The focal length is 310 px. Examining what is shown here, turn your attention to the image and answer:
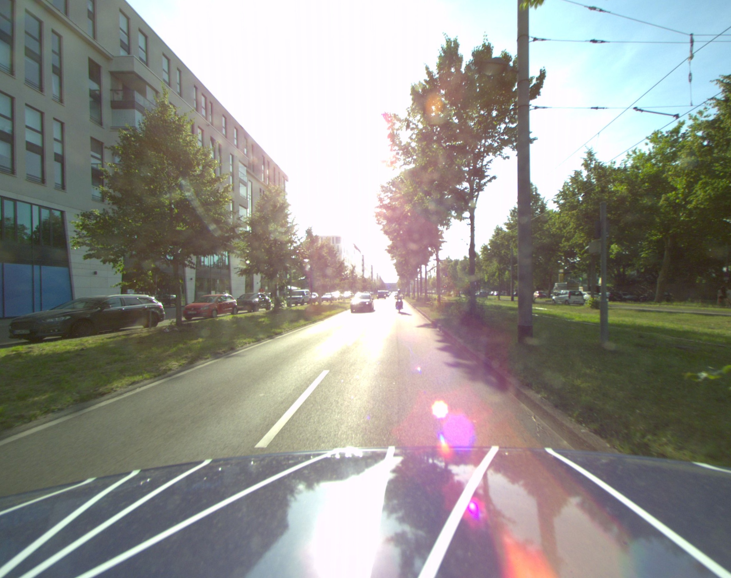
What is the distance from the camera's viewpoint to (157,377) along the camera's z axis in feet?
21.5

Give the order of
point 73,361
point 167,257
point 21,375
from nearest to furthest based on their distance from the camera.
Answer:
1. point 21,375
2. point 73,361
3. point 167,257

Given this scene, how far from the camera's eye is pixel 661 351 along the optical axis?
22.9ft

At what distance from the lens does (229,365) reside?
7.63 meters

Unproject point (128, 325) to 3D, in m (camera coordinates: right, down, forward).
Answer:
(-9.32, 1.45, 13.03)

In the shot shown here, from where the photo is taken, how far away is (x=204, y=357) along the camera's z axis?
27.2ft

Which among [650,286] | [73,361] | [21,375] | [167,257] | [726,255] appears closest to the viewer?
[21,375]

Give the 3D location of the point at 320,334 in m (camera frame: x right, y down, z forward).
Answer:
(-1.74, 1.84, 12.47)

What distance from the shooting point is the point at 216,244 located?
13.3m

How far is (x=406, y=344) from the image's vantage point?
32.2 ft

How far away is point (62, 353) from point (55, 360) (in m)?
0.79

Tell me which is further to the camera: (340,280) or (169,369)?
(340,280)

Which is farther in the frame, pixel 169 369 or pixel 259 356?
pixel 259 356

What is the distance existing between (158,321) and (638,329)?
19997 mm

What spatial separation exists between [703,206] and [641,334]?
688 cm

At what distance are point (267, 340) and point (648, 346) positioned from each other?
38.6ft

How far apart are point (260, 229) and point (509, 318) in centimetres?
1704

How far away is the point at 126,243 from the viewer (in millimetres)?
10681

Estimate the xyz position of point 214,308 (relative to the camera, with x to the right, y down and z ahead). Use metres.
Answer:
(-8.78, 1.18, 18.88)

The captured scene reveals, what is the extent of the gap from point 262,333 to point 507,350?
9.23 meters

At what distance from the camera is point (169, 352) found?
9.04 m

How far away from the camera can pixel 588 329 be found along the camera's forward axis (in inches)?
451

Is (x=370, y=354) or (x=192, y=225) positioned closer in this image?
(x=370, y=354)
